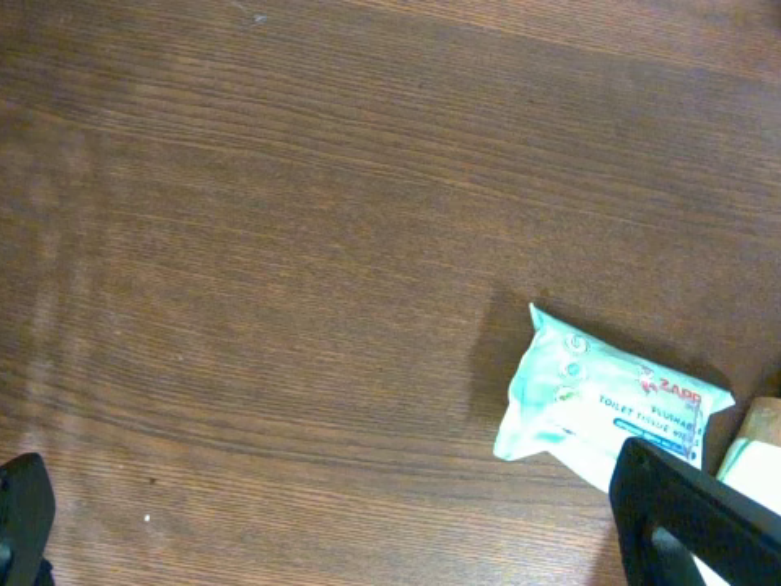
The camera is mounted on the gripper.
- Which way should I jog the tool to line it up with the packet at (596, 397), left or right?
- Right
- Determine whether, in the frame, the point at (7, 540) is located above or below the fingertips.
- Below
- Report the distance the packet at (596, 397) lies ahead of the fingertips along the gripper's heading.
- 14.5 cm
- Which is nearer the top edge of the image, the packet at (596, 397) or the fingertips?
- The packet at (596, 397)
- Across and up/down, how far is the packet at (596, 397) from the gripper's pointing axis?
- Right: 14.0 cm and down: 9.2 cm
